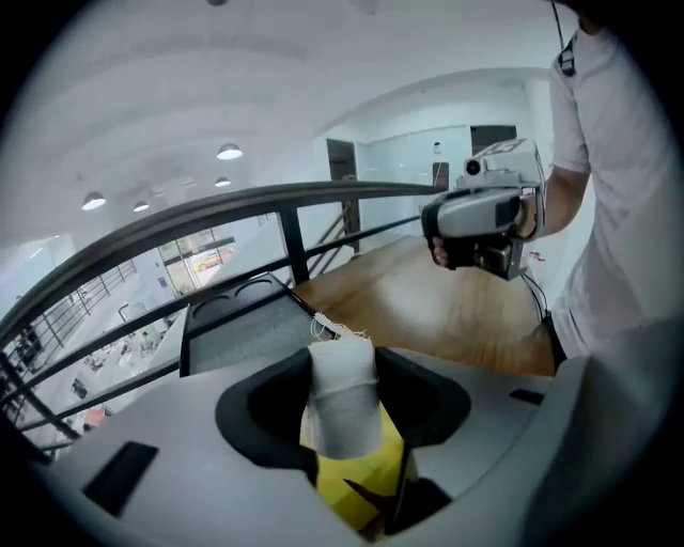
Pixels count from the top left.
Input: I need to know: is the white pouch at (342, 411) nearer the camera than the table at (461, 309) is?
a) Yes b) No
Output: a)
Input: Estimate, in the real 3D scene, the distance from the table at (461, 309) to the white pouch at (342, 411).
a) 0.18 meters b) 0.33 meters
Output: b)
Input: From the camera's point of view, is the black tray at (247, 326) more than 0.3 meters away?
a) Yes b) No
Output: b)
